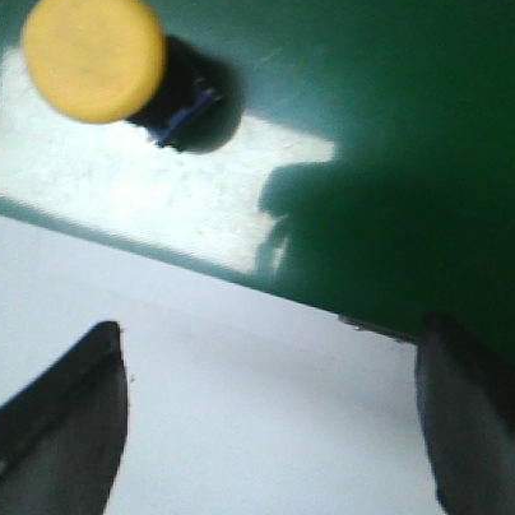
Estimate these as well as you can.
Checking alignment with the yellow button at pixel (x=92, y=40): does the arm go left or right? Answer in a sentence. Horizontally, the yellow button at pixel (x=92, y=40) is offset from the gripper to the left.
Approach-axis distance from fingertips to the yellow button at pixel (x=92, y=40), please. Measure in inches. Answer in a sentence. The yellow button at pixel (x=92, y=40) lies ahead of the gripper tips, along the gripper axis, by 0.6 in.
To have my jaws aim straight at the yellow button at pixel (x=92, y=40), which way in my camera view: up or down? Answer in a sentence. Seen from the hand camera, aiming at the yellow button at pixel (x=92, y=40) calls for a shift up.
